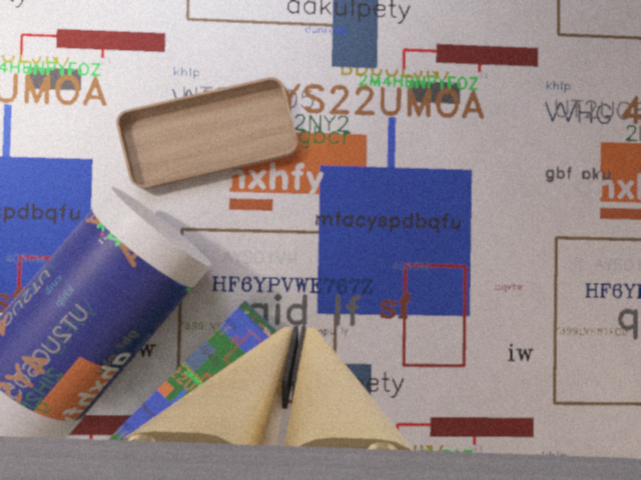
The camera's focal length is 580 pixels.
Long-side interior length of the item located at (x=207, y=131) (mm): 99
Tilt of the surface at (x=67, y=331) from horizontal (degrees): 8
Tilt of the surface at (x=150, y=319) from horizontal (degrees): 62
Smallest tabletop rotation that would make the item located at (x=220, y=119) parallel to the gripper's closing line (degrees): 15
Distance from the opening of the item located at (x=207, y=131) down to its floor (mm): 8
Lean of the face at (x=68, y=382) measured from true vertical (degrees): 54
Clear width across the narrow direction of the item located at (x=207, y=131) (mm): 45
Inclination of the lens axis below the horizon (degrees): 87
